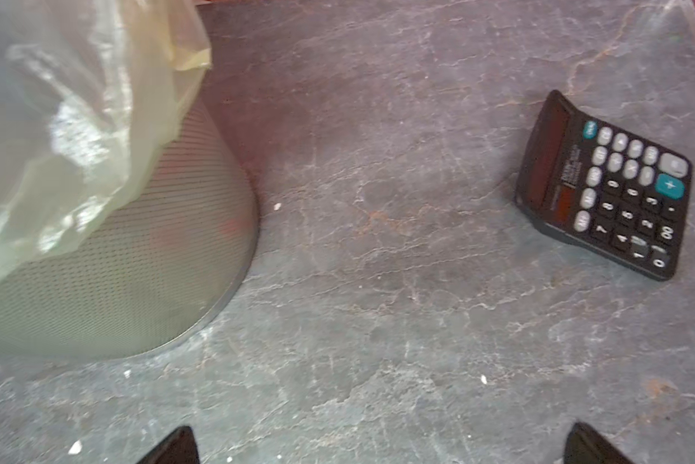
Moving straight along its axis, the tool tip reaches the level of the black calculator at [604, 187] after 0.24 metres.
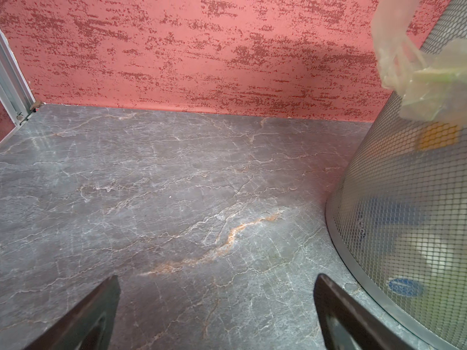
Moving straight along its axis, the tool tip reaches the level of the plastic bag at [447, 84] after 0.06 metres.
